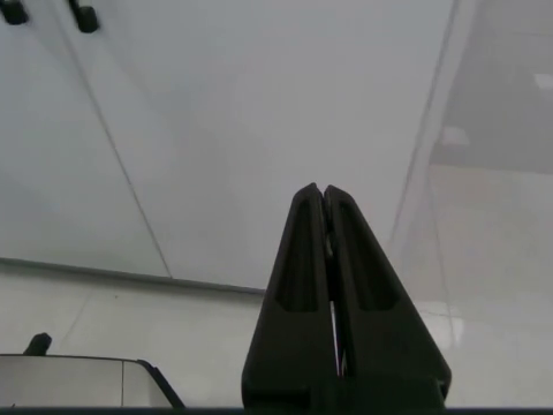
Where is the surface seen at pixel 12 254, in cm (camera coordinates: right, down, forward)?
(-54.3, 9.6, 79.8)

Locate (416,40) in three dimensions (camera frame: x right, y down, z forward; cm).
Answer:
(13.1, -15.6, 34.3)

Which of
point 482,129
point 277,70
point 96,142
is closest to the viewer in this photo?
point 277,70

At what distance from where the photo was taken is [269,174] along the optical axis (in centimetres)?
50.3

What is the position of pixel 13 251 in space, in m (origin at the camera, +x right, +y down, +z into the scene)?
(-0.537, 0.091, 0.793)

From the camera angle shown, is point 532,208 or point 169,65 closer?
point 169,65

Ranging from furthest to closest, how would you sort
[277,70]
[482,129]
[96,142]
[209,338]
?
[482,129], [209,338], [96,142], [277,70]

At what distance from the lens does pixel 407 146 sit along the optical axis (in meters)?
0.435

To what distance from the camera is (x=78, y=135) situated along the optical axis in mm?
522

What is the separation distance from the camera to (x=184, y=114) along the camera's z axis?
0.450 metres

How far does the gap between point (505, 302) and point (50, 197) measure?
0.916 m

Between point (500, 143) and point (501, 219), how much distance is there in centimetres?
33.1

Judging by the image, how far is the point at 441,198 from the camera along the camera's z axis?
3.257ft

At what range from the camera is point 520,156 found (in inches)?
44.62

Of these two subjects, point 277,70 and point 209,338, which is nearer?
point 277,70

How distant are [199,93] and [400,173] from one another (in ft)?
0.853

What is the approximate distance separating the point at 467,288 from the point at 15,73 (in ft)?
2.910

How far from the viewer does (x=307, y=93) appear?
0.403 metres

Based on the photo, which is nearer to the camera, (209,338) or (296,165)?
(296,165)

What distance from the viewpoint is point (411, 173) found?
472 mm

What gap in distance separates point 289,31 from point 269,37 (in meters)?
0.022

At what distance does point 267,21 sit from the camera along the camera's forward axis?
13.87 inches

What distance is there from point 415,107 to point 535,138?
978 mm
